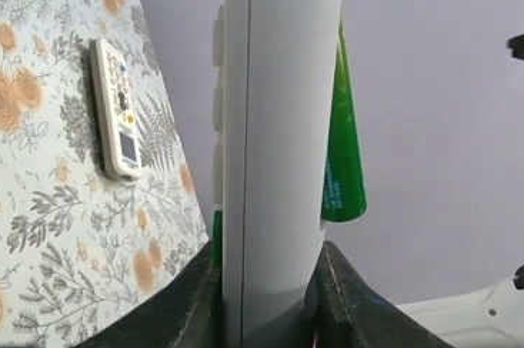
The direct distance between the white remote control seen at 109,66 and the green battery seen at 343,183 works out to 451 mm.
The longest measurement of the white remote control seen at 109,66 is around 133 mm.
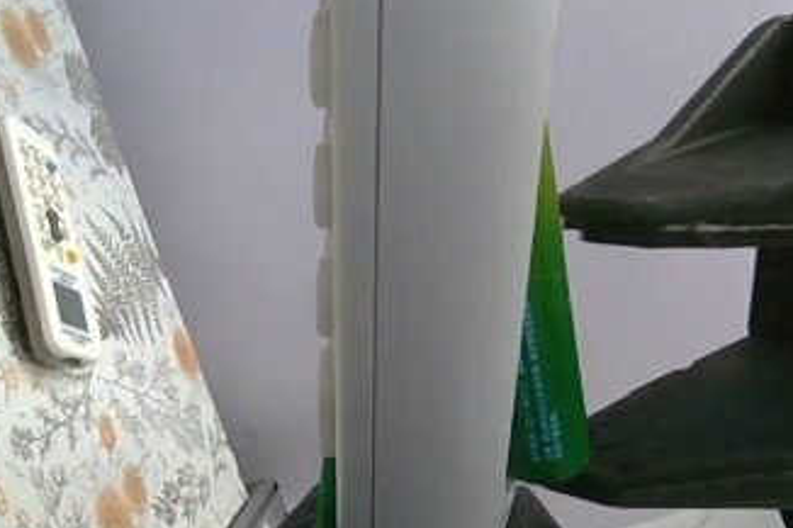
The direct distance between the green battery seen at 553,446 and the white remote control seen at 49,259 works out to 429 mm.
